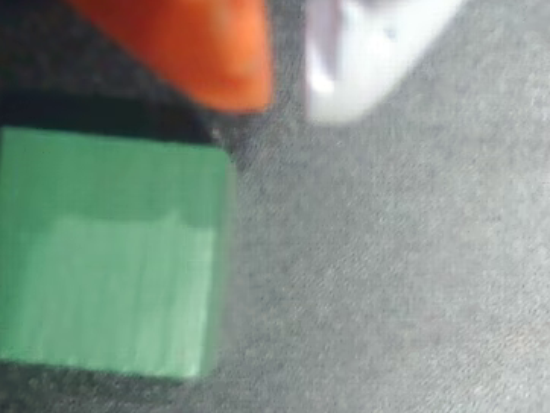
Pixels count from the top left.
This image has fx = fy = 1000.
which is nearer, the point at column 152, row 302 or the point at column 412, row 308 the point at column 152, row 302
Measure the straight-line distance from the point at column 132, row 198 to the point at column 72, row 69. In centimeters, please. 3.9 centimeters
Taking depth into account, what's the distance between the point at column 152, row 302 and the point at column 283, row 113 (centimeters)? 4.3 centimeters
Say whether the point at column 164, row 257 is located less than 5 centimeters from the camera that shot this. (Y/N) N
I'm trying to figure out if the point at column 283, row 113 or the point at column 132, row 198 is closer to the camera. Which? the point at column 132, row 198
